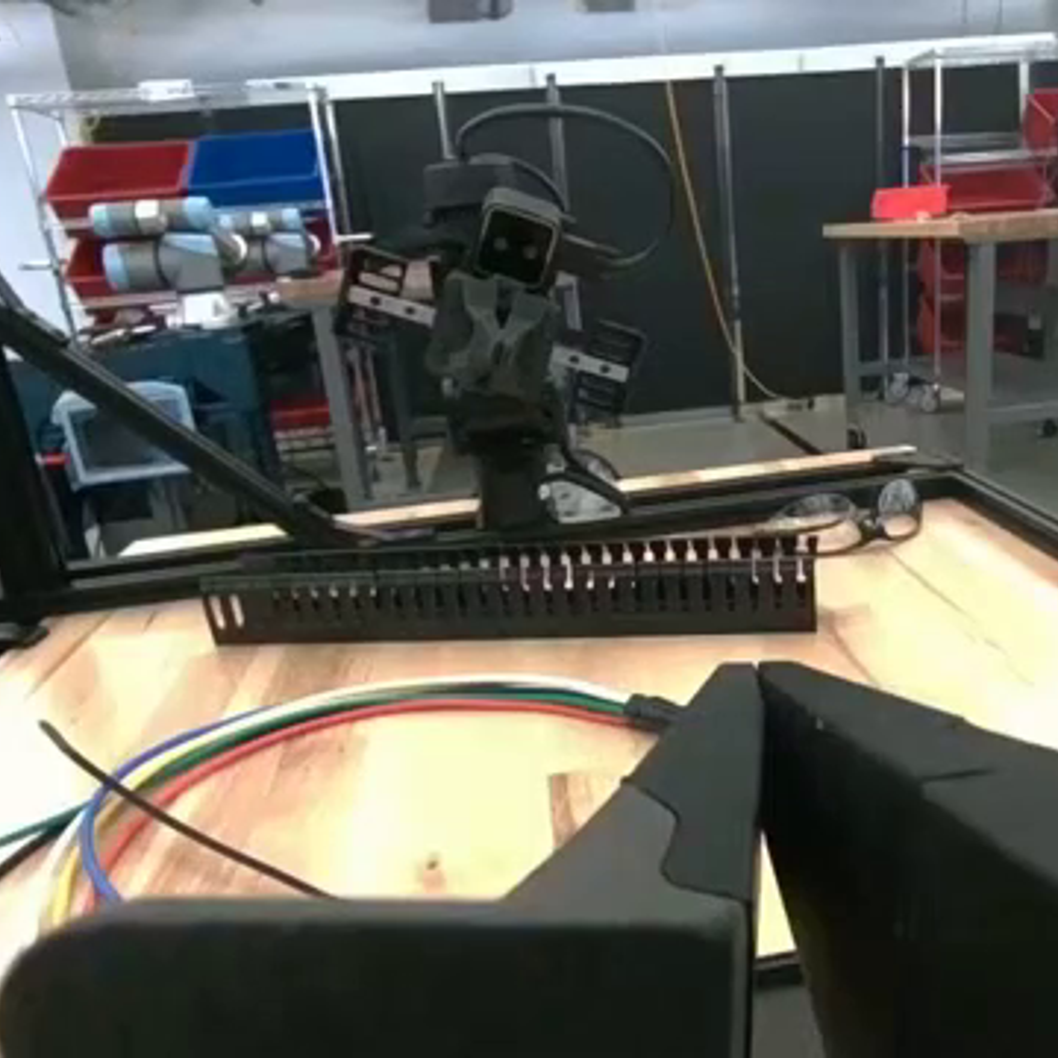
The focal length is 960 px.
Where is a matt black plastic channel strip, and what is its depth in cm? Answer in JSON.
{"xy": [689, 586], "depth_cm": 58.9}
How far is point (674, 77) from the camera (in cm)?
453.4
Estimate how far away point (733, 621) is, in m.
0.586
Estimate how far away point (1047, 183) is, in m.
4.325
